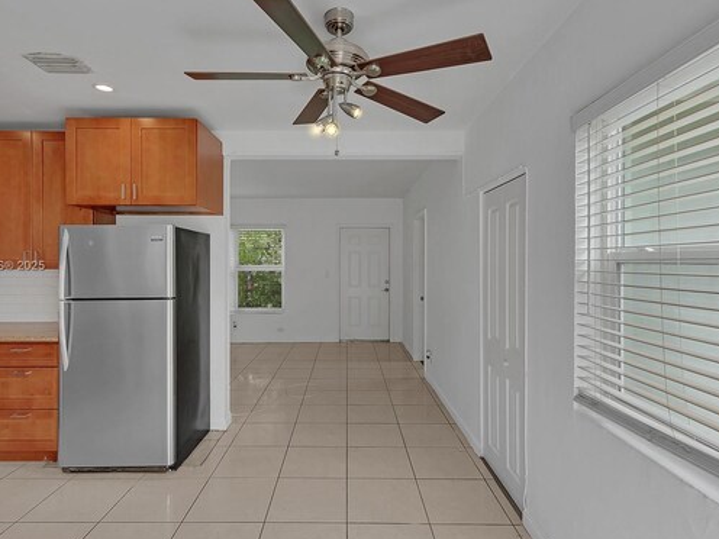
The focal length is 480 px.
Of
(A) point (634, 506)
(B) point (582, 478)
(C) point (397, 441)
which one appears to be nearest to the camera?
(A) point (634, 506)

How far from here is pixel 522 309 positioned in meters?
2.74

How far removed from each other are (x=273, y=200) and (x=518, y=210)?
5.66m

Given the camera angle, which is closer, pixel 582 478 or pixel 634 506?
pixel 634 506

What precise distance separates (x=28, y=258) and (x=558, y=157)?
3.57 metres

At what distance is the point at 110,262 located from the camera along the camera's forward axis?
3.00 metres

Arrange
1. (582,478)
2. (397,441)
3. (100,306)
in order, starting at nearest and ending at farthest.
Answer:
(582,478)
(100,306)
(397,441)

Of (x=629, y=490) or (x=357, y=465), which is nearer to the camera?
(x=629, y=490)

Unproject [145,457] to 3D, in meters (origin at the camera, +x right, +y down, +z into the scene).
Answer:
(-1.42, 1.24, 3.07)

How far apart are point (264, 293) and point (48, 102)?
17.1 ft

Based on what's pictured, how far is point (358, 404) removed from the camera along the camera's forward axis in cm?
470

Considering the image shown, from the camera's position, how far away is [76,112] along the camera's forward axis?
10.7ft

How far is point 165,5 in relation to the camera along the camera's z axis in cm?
194

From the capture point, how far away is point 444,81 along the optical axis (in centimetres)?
286

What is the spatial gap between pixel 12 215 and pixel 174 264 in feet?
4.63

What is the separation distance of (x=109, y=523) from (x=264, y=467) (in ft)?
3.36

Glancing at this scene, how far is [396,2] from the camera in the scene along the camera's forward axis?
196 cm

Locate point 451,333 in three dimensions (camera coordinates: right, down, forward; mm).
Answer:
(824, 586, 4429)

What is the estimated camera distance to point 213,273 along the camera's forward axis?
3.89 m

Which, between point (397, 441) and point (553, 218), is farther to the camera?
point (397, 441)

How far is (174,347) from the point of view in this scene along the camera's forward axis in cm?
312

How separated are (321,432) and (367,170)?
3.00 meters

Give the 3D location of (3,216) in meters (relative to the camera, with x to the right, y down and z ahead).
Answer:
(-2.64, -0.39, 3.35)
